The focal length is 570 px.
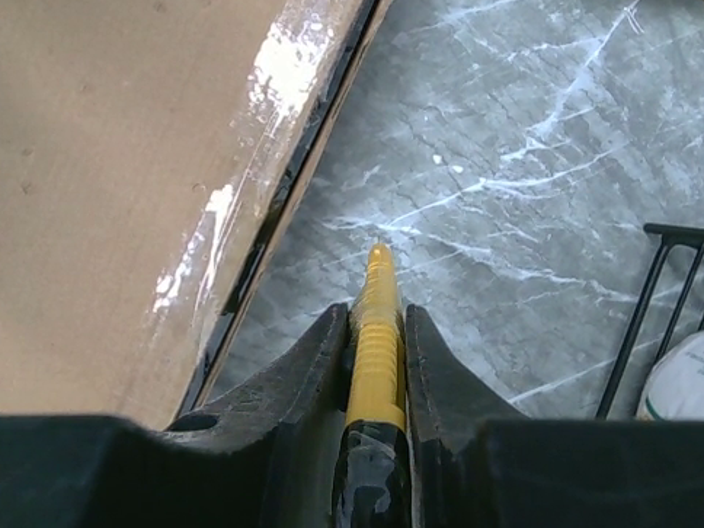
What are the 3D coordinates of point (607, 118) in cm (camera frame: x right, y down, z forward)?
(12.4, -7.0, 26.6)

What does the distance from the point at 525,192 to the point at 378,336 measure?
172 millimetres

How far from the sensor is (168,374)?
8.22 inches

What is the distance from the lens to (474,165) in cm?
26.6

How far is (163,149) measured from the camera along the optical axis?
0.199 metres

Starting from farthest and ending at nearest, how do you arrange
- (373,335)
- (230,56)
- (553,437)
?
1. (230,56)
2. (373,335)
3. (553,437)

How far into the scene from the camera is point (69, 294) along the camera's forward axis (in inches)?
8.07

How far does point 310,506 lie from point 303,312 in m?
0.194

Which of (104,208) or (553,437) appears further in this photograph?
(104,208)

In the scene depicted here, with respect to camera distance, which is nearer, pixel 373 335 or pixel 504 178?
pixel 373 335

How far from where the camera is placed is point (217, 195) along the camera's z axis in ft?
0.661

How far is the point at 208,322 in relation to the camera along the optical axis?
20.5cm

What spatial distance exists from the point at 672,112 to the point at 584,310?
0.107 metres

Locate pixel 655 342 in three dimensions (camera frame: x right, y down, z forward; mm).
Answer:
(153, 40, 278)

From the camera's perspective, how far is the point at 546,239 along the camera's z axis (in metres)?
0.272

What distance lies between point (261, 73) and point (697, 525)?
7.54 inches

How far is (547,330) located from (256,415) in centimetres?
22.7

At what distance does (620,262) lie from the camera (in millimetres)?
275

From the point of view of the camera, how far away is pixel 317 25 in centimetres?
19.4

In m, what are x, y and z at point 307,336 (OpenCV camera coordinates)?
(-0.009, 0.015, 0.119)

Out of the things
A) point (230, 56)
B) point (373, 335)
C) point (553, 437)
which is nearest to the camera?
point (553, 437)

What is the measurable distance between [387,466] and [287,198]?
13.6 cm

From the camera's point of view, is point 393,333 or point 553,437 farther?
point 393,333
